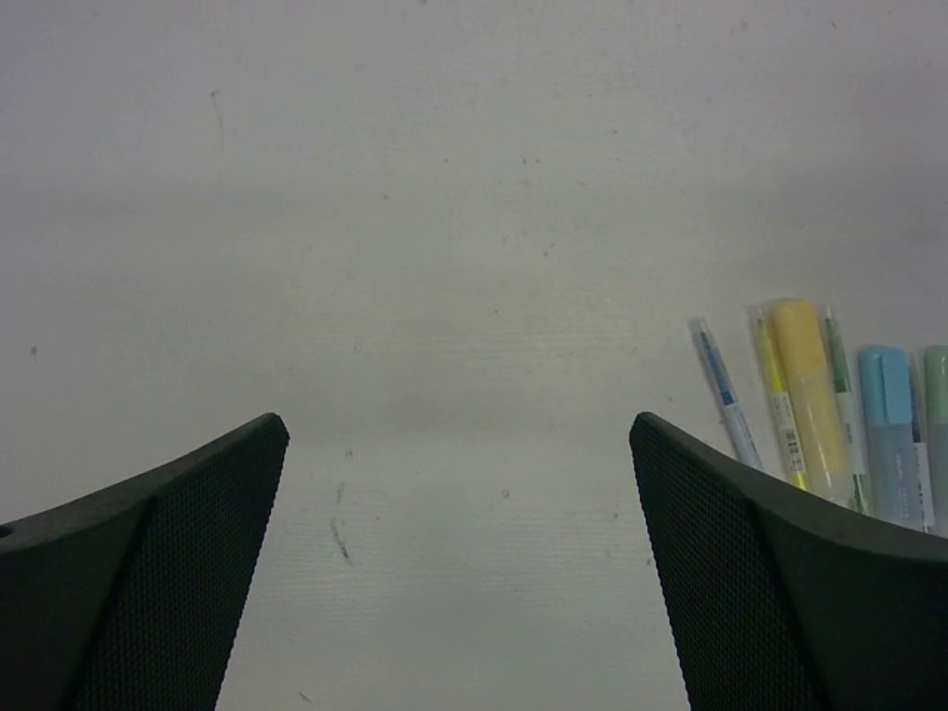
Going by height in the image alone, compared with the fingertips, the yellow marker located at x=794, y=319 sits higher.
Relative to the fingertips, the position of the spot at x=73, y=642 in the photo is lower.
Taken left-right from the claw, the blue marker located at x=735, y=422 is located 156 millimeters to the right.
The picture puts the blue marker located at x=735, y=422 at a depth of 336 millimeters.
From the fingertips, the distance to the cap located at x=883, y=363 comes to 307 millimeters.
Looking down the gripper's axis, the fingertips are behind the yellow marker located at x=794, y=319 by 157 millimeters.
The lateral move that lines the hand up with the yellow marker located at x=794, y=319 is 189 millimeters to the right.
